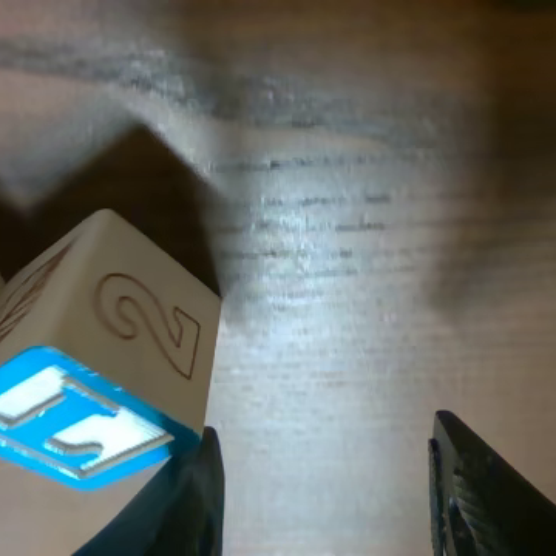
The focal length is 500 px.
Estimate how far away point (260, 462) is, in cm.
14.4
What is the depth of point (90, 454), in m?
0.082
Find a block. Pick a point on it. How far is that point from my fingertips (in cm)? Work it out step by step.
Where the fingertips would meet: pixel (310, 459), depth ≈ 9.5 cm
Block: pixel (77, 402), depth ≈ 7.2 cm
Forward = object depth − fingertip depth = 7.2 − 9.5 = -2.3 cm
Right of the fingertips ≈ -3.4 cm
Down from the fingertips ≈ -1.7 cm
Straight-line distance = √(forward² + right² + down²) = √((-2.3)² + (-3.4)² + (-1.7)²) = 4.4 cm
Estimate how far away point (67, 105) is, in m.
0.072
